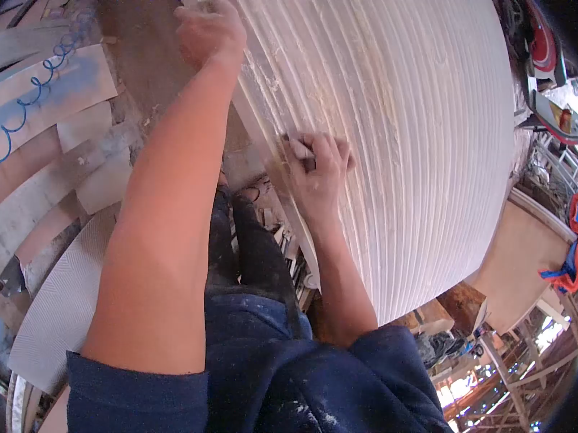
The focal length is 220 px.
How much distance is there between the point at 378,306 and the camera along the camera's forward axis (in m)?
0.65

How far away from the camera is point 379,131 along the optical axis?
12.94 inches

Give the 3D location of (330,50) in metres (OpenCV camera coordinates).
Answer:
(0.064, -0.236, 0.247)

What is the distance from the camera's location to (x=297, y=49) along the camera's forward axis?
0.791 ft

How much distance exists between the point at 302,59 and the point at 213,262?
0.49 meters

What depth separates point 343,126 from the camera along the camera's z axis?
0.32m

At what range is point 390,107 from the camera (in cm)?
30.6

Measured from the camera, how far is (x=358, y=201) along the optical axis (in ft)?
1.30

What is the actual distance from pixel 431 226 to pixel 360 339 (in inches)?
13.66

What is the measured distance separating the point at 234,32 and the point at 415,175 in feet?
1.29

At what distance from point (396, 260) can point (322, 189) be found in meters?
0.36

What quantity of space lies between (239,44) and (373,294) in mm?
661

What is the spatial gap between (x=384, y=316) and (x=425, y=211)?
464 mm

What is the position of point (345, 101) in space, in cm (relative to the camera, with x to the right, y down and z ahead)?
(8.7, -17.1, 29.3)

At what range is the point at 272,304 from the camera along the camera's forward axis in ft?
1.63

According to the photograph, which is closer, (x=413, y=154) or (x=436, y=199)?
(x=413, y=154)

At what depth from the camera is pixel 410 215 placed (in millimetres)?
442

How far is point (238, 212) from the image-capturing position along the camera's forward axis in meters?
1.01

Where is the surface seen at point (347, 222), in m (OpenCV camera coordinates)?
(0.113, 0.012, 0.421)
